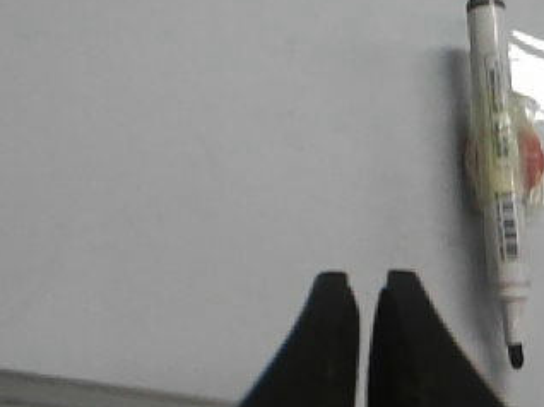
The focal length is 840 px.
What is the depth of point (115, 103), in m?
0.334
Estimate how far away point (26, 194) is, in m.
0.317
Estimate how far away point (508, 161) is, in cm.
30.4
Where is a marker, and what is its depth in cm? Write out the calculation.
Position in the image: (500, 173)
Opposite edges: (475, 180), (523, 176)
Apparent size = sqrt((523 - 475)**2 + (180 - 176)**2) = 48 px
Real size ~ 1.7 cm
Depth = focal length * real size / apparent size = 840 * 1.7 / 48 = 29.8 cm
